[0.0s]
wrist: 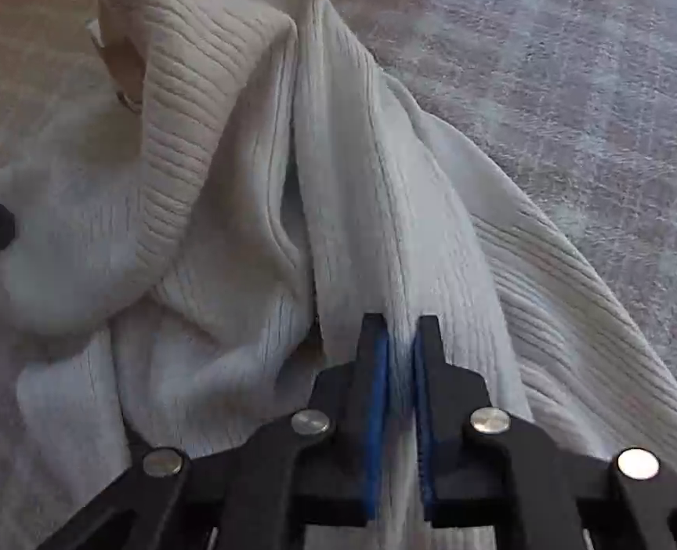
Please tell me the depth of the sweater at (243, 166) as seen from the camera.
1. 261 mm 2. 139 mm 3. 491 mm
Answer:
2
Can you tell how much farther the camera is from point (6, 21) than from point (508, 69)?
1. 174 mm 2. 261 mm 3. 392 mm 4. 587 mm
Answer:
1
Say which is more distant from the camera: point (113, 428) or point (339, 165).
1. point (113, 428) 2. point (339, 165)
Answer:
1
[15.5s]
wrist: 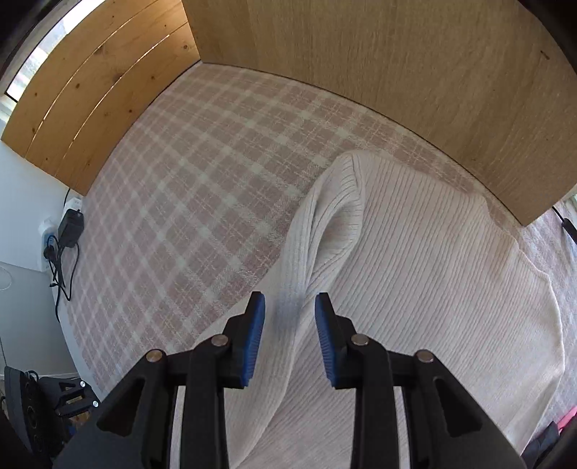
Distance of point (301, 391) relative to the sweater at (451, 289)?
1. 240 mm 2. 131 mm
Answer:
2
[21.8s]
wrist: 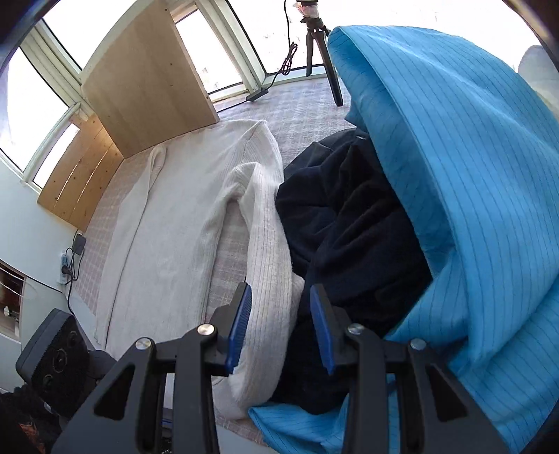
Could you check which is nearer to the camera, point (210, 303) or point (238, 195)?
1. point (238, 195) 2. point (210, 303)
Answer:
2
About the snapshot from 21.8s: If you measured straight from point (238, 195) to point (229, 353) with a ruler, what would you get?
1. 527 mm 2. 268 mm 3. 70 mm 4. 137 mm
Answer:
2
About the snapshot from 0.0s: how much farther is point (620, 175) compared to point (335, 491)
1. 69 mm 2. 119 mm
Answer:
2
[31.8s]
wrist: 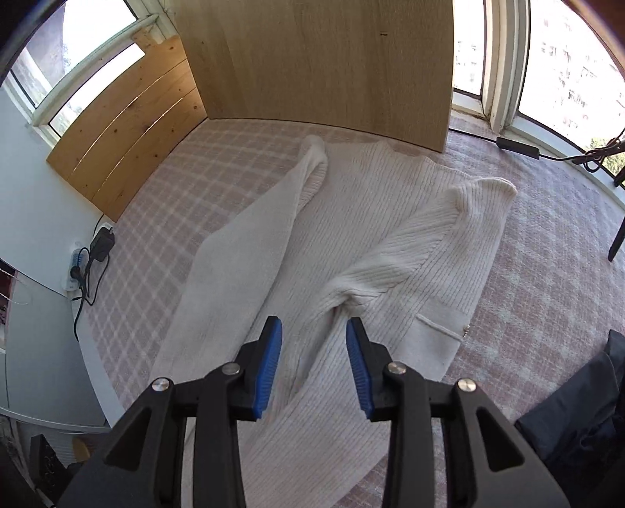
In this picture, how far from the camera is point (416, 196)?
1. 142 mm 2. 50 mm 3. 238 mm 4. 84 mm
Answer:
3
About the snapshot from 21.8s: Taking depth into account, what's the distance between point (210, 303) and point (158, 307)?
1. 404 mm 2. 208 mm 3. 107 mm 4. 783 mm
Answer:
3
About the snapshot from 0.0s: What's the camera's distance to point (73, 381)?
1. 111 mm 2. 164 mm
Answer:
2
